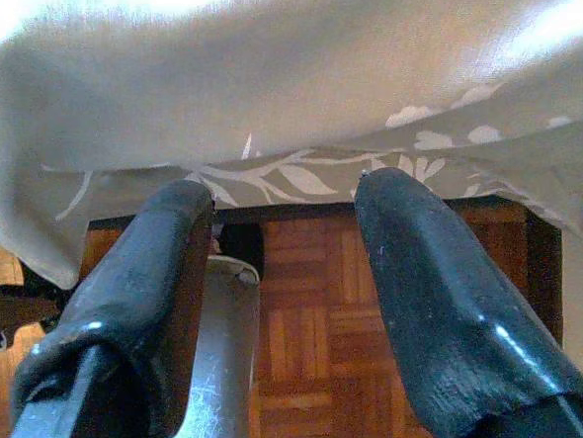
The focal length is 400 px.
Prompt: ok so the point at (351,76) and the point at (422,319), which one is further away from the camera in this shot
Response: point at (351,76)

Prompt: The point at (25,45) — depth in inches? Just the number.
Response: 4.8

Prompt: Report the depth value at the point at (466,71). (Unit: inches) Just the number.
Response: 5.4

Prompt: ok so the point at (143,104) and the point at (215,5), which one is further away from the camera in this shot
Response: point at (143,104)

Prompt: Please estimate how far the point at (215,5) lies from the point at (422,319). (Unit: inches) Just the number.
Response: 3.8

